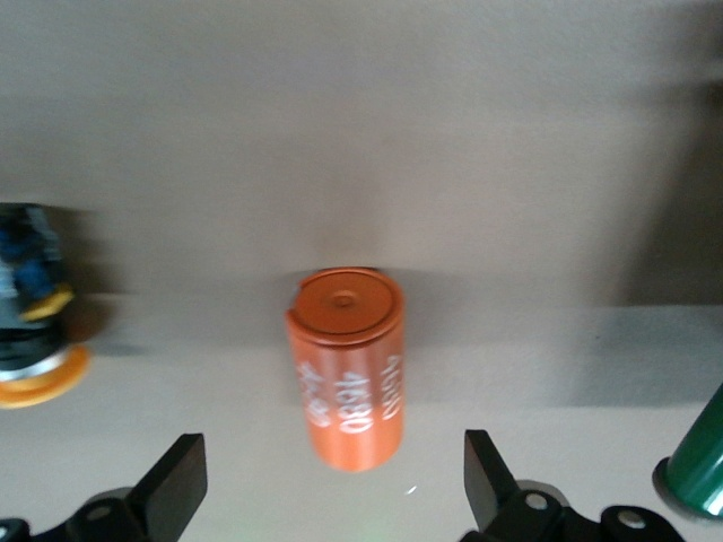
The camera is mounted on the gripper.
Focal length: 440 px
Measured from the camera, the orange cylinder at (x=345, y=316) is 0.16 metres away.
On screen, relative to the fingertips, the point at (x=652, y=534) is lower.
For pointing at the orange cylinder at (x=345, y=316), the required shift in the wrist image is up.
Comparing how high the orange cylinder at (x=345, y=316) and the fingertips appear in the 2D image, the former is higher.
